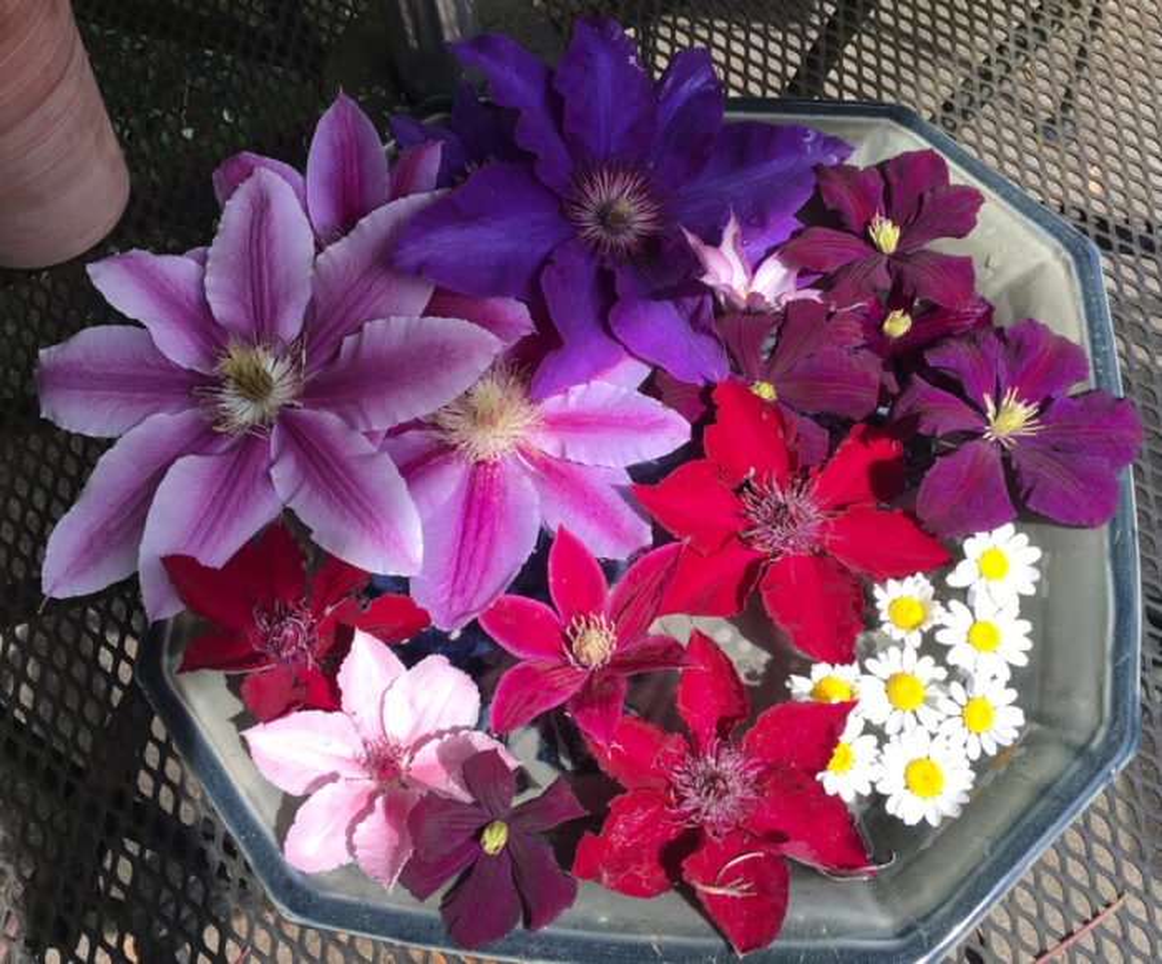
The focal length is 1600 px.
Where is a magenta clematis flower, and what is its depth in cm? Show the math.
Pixel: (249, 397)
Endpoints: (43, 566), (429, 201)
Span in pixels = √((429 - 43)² + (566 - 201)²) = 531 px
True span ≈ 15.2 cm
Depth = focal length · true span / span in pixels = 1600 · 15.2 / 531 = 45.8 cm
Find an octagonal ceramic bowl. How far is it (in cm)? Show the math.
Pixel: (917, 856)
Endpoints: (311, 923), (1124, 491)
Span in pixels = √((1124 - 311)² + (923 - 491)²) = 921 px
True span ≈ 28.0 cm
Depth = focal length · true span / span in pixels = 1600 · 28.0 / 921 = 48.6 cm
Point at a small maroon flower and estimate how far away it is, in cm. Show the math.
Pixel: (283, 621)
Endpoints: (183, 601), (419, 631)
Span in pixels = √((419 - 183)² + (631 - 601)²) = 238 px
True span ≈ 7.1 cm
Depth = focal length · true span / span in pixels = 1600 · 7.1 / 238 = 47.7 cm
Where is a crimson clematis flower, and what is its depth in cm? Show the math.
Pixel: (722, 803)
Endpoints: (613, 890), (852, 704)
Span in pixels = √((852 - 613)² + (890 - 704)²) = 303 px
True span ≈ 9.0 cm
Depth = focal length · true span / span in pixels = 1600 · 9.0 / 303 = 47.5 cm
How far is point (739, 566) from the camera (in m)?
0.499
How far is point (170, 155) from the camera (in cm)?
61.7
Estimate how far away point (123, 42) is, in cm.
64.3
